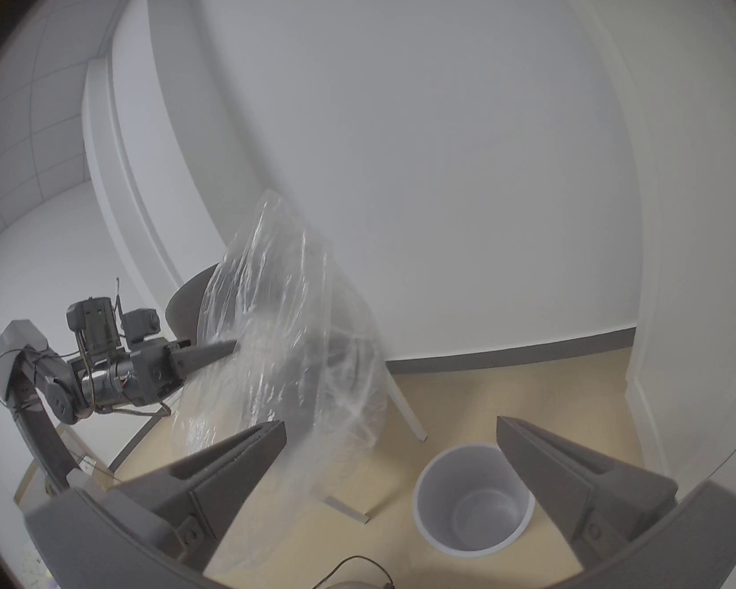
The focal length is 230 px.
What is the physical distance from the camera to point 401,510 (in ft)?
1.609

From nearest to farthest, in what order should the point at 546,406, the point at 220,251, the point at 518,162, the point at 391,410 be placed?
1. the point at 518,162
2. the point at 546,406
3. the point at 220,251
4. the point at 391,410

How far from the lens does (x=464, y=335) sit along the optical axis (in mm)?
809

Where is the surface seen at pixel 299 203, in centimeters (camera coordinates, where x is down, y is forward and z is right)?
(-34.7, 83.6, -26.3)

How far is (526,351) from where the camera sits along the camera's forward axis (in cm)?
71.8

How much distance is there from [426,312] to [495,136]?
615 millimetres

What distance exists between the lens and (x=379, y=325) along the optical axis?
3.173ft

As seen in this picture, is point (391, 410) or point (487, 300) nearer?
point (487, 300)

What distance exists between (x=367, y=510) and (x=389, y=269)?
31.86 inches

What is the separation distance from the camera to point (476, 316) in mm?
751

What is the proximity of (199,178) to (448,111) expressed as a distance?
31.64 inches

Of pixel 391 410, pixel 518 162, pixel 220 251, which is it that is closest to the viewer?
pixel 518 162

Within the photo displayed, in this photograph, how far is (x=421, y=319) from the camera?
858mm

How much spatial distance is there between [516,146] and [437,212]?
0.947 ft

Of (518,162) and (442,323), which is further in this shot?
(442,323)

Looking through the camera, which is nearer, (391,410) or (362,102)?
(362,102)

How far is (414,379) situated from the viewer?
996 millimetres

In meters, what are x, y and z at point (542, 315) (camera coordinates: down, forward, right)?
(0.064, 0.634, 0.581)

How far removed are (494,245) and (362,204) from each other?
438mm

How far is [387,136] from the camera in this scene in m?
0.592

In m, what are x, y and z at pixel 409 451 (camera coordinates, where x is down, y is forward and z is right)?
(0.537, 0.670, 0.134)

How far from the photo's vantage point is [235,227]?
74.2 cm

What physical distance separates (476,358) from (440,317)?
23.4 centimetres
